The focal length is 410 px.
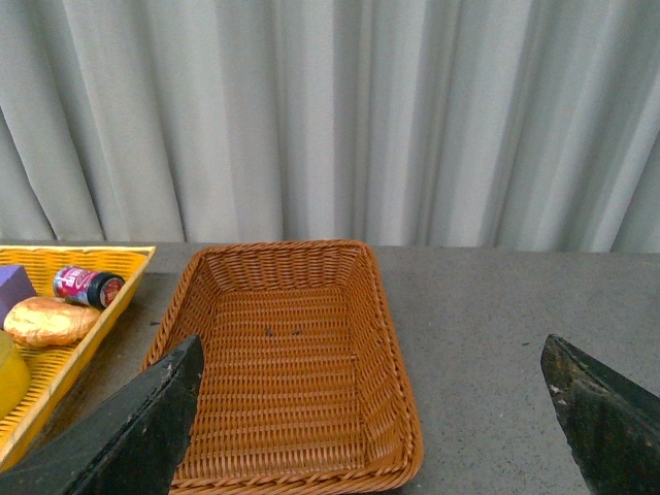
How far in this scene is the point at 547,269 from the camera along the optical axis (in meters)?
0.653

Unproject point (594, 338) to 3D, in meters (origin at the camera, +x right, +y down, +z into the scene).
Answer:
(0.329, 0.108, 0.507)

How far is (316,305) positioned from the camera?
538mm

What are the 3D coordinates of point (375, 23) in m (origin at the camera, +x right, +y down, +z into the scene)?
(0.062, -0.318, 0.566)

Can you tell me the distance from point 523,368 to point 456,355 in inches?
2.93

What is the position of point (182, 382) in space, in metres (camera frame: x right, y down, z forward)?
(-0.031, 0.027, 0.085)

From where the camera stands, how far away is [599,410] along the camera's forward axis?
3.15 inches

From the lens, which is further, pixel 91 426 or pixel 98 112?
pixel 98 112

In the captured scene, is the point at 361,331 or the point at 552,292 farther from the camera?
the point at 552,292

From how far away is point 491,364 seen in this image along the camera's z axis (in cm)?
46.9

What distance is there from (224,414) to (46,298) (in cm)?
28.3

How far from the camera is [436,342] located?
1.633 ft

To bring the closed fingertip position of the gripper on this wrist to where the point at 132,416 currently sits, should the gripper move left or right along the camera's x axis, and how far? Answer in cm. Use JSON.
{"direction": "left", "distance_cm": 4.2}

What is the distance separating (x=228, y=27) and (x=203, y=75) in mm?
76

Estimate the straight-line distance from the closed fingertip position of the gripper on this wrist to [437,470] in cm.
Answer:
31.9

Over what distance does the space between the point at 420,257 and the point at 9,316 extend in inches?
22.05

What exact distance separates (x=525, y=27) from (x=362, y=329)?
445 millimetres

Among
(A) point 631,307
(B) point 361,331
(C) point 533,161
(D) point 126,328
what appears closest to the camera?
(B) point 361,331

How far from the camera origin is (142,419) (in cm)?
7.2

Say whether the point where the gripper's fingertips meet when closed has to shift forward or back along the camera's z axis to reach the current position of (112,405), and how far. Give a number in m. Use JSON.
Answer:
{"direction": "back", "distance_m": 0.028}

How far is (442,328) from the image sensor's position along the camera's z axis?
1.708 feet

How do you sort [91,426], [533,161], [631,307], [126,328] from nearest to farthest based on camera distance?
[91,426] → [126,328] → [631,307] → [533,161]

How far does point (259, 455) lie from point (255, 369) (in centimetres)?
10.1

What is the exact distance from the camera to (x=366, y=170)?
2.232 ft

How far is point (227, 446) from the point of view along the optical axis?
0.363 metres

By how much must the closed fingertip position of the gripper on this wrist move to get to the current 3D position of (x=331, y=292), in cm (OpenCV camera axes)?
(-0.7, 3.2, 46.4)
